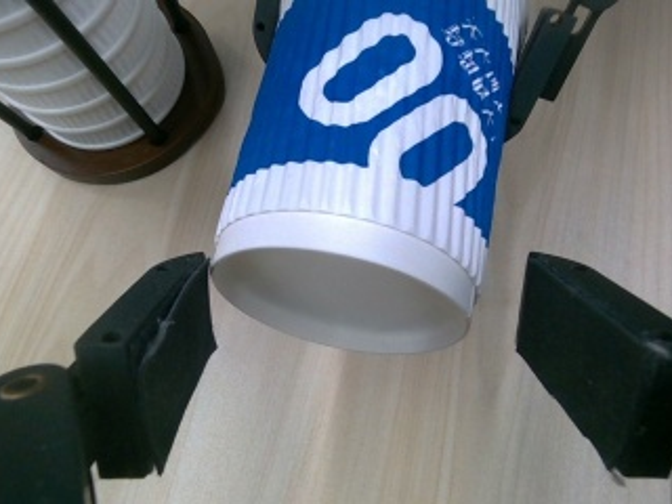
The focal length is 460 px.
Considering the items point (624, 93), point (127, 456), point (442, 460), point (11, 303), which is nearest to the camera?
point (127, 456)

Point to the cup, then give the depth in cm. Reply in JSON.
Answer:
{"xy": [370, 158], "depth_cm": 7.4}

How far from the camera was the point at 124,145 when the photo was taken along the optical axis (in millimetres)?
213

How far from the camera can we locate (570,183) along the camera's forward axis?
213 millimetres

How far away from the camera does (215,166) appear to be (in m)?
0.222

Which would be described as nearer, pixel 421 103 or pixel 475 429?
pixel 421 103

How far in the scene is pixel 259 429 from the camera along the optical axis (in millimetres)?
187

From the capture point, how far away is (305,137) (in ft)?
0.253

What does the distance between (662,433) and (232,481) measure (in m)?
0.161

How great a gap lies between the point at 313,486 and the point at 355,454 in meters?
0.021

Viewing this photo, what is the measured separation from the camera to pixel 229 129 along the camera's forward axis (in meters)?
0.228

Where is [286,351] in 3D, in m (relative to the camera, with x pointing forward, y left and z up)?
(0.196, 0.021, -0.043)

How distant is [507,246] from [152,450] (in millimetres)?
175

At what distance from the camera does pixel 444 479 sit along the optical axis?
0.590 feet

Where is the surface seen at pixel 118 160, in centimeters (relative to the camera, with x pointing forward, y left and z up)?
(21.2, 10.3, 4.3)

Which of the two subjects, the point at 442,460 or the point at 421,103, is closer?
the point at 421,103

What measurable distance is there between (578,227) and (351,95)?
16.7 centimetres

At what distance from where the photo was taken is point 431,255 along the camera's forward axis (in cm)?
7.4
